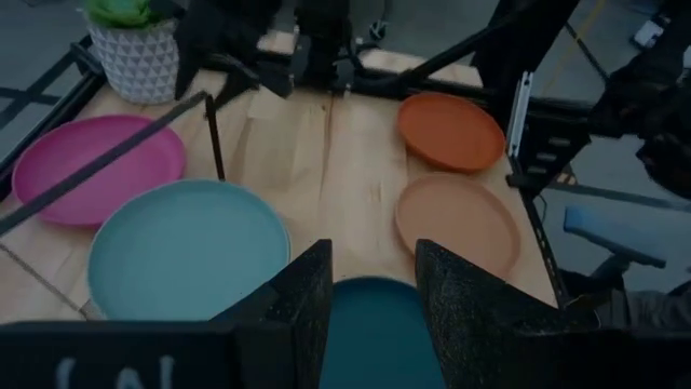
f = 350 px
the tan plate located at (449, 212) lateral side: right
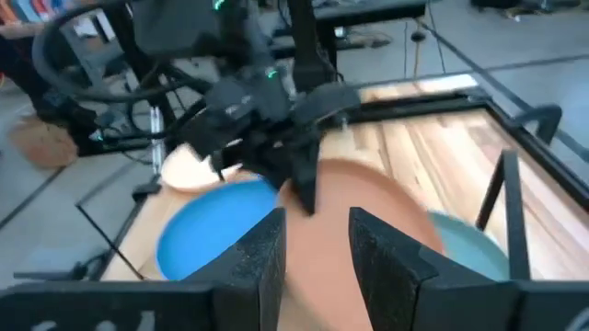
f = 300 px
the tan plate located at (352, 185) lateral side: right
